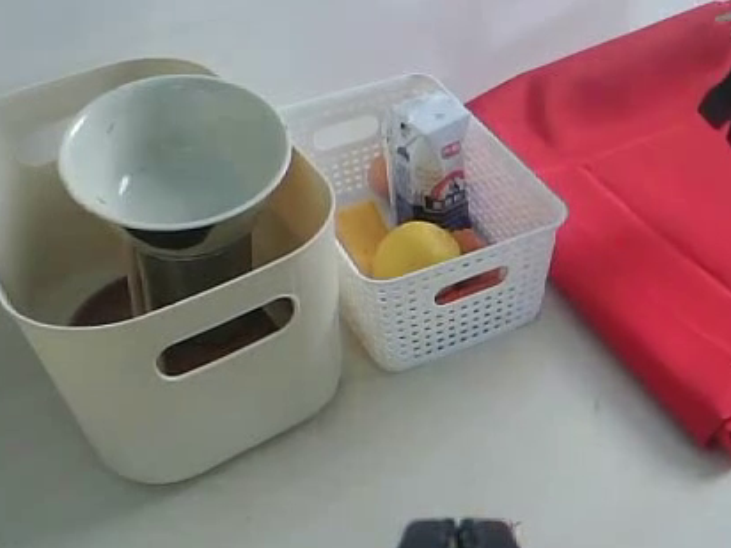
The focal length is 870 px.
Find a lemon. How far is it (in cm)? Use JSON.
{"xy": [414, 247], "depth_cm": 58.2}
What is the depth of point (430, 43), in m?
0.755
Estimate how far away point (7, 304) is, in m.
0.418
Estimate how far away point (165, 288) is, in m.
0.527
